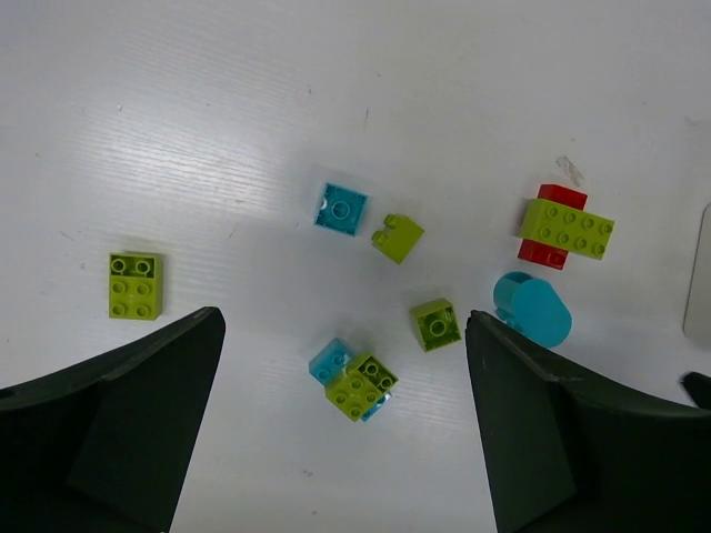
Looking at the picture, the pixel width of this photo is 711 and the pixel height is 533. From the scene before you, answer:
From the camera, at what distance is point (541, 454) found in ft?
0.275

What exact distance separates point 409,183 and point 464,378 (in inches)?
6.85

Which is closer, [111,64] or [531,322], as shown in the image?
[111,64]

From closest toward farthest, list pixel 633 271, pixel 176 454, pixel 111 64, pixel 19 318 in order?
pixel 176 454 → pixel 111 64 → pixel 19 318 → pixel 633 271

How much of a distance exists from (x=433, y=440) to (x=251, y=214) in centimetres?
24.9

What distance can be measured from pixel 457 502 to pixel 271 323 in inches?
9.53

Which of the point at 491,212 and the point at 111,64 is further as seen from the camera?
the point at 491,212

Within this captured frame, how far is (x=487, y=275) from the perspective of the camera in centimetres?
36.4

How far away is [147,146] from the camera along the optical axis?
30.9 centimetres

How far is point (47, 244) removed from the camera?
310mm

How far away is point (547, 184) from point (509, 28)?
0.123 m

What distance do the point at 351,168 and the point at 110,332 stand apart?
0.221 meters

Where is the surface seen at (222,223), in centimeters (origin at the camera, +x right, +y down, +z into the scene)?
(-9.9, -3.5, 32.6)

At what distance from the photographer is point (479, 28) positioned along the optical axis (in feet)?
1.074

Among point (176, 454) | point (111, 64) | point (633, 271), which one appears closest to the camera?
point (176, 454)

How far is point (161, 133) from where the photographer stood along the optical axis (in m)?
0.308

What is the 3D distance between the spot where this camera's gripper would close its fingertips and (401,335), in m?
0.221

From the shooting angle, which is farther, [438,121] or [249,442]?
[249,442]

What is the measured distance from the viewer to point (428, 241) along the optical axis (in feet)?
1.153

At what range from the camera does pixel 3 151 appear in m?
0.296

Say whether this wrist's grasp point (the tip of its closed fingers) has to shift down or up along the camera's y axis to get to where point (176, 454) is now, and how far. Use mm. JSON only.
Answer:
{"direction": "down", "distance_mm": 32}

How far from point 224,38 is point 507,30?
210mm

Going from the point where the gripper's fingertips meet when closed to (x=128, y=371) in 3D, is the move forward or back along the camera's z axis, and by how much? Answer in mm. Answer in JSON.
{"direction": "back", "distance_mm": 59}

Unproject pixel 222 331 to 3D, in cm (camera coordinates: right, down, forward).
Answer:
(-4.7, 2.1, 15.3)

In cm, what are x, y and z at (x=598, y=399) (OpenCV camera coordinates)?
(4.1, 2.2, 7.3)

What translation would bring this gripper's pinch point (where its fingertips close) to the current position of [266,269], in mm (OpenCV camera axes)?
(-63, -18, 187)

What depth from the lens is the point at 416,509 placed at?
0.395 metres
